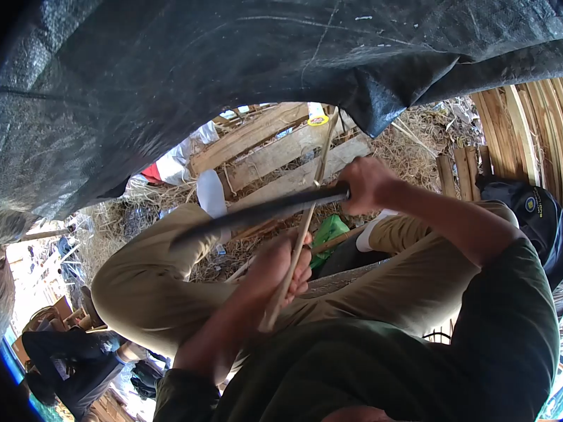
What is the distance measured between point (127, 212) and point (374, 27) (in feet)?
5.478

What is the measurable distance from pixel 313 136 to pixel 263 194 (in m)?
0.278

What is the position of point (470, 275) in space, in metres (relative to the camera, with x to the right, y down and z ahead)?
(0.362, 0.128, 0.285)

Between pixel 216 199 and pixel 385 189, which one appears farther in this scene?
pixel 216 199

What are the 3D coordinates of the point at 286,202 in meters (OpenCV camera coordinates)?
(0.008, -0.013, 0.341)

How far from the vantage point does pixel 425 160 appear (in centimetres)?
96.1

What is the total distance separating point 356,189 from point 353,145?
45.6 centimetres

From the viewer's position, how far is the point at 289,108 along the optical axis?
0.734 m

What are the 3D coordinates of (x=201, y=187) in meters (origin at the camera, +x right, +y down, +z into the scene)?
(-0.286, -0.081, 0.732)

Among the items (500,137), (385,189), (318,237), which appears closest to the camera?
(385,189)

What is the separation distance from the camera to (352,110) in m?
0.469

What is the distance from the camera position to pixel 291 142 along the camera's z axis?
746 mm

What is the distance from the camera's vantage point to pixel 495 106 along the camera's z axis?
35.7 cm

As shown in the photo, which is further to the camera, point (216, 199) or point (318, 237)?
point (318, 237)

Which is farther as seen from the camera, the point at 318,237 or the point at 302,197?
the point at 318,237

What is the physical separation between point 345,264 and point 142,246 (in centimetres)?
64.4

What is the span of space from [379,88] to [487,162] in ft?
1.782

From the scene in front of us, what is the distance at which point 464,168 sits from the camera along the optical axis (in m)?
0.506

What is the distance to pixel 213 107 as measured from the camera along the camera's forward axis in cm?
48.6

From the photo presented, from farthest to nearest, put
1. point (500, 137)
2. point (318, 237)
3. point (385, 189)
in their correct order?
1. point (318, 237)
2. point (500, 137)
3. point (385, 189)

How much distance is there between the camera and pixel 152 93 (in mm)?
182

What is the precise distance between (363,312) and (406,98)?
476 mm

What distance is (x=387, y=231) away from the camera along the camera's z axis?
576 mm
